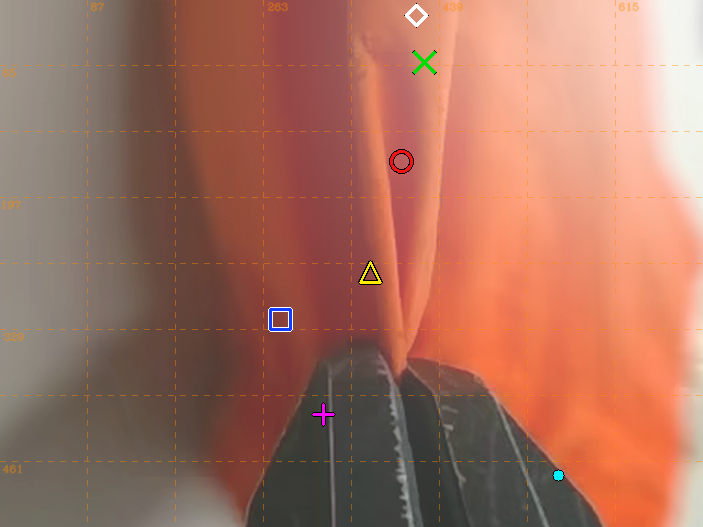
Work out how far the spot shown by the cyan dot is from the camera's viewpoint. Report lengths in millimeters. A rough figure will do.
around 67 mm
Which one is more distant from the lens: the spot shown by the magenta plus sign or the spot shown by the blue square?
the spot shown by the blue square
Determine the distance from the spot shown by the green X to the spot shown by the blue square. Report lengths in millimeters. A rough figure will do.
around 36 mm
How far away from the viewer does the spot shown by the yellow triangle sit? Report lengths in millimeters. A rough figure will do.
around 88 mm
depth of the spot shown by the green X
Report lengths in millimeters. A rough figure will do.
around 85 mm
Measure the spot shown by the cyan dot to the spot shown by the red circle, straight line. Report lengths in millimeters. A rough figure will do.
around 40 mm
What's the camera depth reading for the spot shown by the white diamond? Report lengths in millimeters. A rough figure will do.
around 84 mm
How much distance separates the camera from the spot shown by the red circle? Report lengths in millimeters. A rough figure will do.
around 87 mm
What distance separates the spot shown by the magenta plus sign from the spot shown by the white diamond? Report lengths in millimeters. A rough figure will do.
around 45 mm
